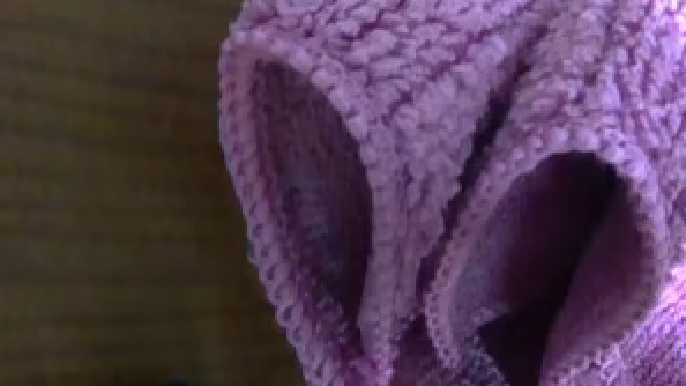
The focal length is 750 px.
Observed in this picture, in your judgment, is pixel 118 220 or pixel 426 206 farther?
pixel 118 220

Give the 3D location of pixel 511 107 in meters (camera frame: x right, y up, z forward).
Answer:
(0.019, 0.010, 0.082)

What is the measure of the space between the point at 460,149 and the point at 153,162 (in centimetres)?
4.4

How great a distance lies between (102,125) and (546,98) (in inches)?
2.20

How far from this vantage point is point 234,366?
110 millimetres

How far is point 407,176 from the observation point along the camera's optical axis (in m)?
0.08

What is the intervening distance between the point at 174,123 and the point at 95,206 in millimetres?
14

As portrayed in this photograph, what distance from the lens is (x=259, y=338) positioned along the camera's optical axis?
0.11m

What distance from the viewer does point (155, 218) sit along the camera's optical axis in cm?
10.4

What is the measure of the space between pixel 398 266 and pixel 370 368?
19 mm

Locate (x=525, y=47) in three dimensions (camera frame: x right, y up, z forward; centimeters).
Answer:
(2.1, 1.7, 8.5)

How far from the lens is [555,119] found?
0.07m

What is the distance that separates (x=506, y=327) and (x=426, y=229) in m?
0.04

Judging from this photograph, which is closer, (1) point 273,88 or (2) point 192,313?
(1) point 273,88

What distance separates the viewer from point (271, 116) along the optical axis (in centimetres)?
8.8

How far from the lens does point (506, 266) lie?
0.324 ft

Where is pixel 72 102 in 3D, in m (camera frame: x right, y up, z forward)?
(-0.032, 0.011, 0.099)

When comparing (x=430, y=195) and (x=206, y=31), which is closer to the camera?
(x=430, y=195)

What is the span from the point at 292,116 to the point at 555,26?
0.107 feet

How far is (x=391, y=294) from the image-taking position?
0.09 meters

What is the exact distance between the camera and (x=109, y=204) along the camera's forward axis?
0.10 m
